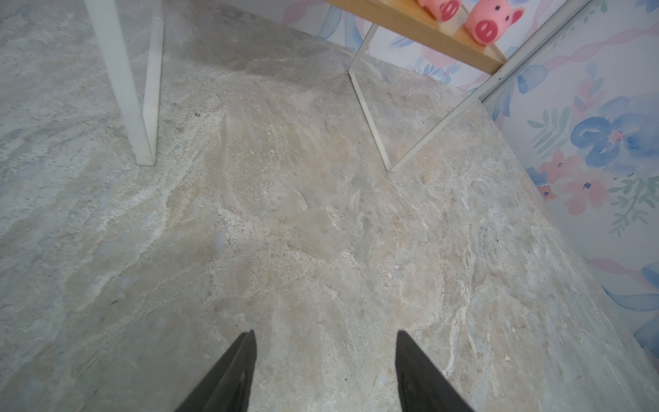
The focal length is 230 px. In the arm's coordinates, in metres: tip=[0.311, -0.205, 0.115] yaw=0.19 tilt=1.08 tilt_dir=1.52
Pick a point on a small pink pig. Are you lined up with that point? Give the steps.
Small pink pig: pixel (493, 16)
Spot straight below the gripper: (271, 351)
Error right in the image ~ 0.106 m
Error up in the image ~ 0.203 m
Image right, in the arm's axes = (cos(yaw), sin(yaw)) = (cos(0.19), sin(0.19)) = (0.982, 0.189)
Image up, in the arm's axes = (-sin(yaw), cos(yaw)) = (-0.189, 0.982)
Move = error right * image right + error up * image up = 0.106 * (0.982, 0.189) + 0.203 * (-0.189, 0.982) = (0.066, 0.219) m
Goal = tip + move = (0.311, -0.205) + (0.066, 0.219) = (0.377, 0.014) m
Length of the move = sqrt(0.066**2 + 0.219**2) = 0.229 m
Lined up (within 0.02 m)? 0.229 >= 0.02, so no
